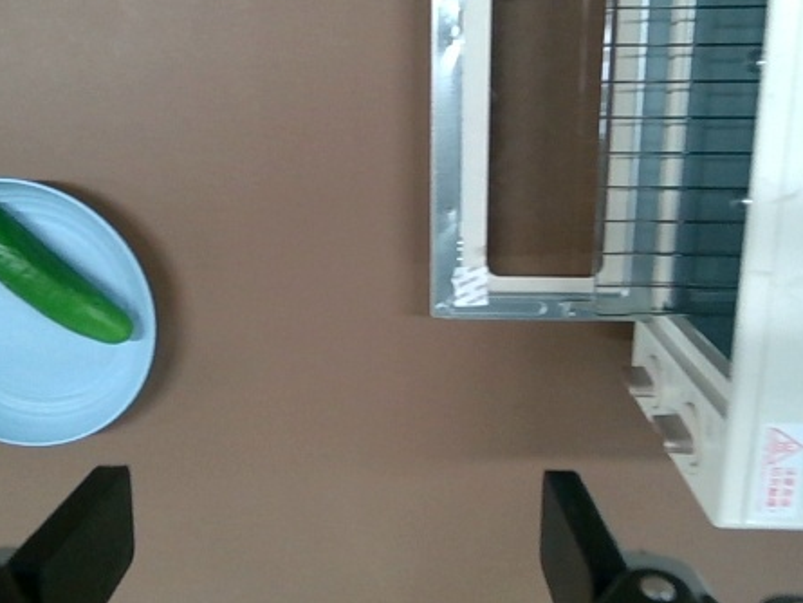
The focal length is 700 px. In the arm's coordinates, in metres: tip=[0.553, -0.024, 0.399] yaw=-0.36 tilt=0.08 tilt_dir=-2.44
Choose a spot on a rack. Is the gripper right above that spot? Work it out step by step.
Rack: pixel (673, 105)
Spot straight below the gripper: (404, 198)
Offset right in the picture ≈ 0.189 m
Offset up in the picture ≈ 0.070 m
Picture right, in the arm's axes = (cos(yaw), sin(yaw)) = (cos(-0.36), sin(-0.36)) = (0.936, -0.352)
Picture up, in the arm's axes = (-sin(yaw), cos(yaw)) = (0.352, 0.936)
Move = offset right × picture right + offset up × picture up = 0.189 × (0.936, -0.352) + 0.070 × (0.352, 0.936) = (0.202, -0.001) m
Target = tip + move = (0.553, -0.024) + (0.202, -0.001) = (0.755, -0.025) m
Distance to move = √(0.202² + (-0.001)²) = 0.202 m
Lined up (within 0.02 m)? 0.202 ≥ 0.02, so no
